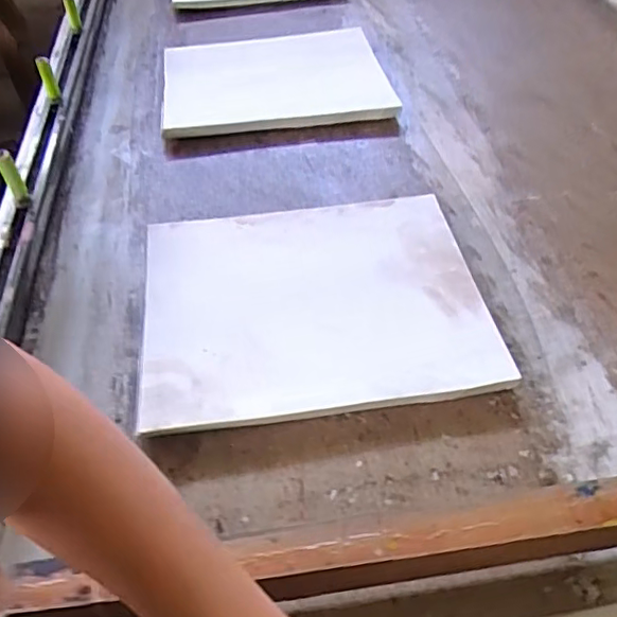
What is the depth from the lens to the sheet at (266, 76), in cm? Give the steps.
Edge pixels: (161, 111), (392, 86)
Real span parallel to the image plane ≈ 29.3 cm
Span in pixels = √((392 - 161)² + (111 - 86)²) = 232 px
Focal length ≈ 600 px
Distance = focal length × real span / span in pixels = 600 × 29.3 / 232 = 75.8 cm
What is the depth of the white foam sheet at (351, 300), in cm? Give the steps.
Edge pixels: (137, 406), (518, 367)
Real span parallel to the image plane ≈ 31.5 cm
Span in pixels = √((518 - 137)² + (406 - 367)²) = 383 px
Distance = focal length × real span / span in pixels = 600 × 31.5 / 383 = 49.3 cm
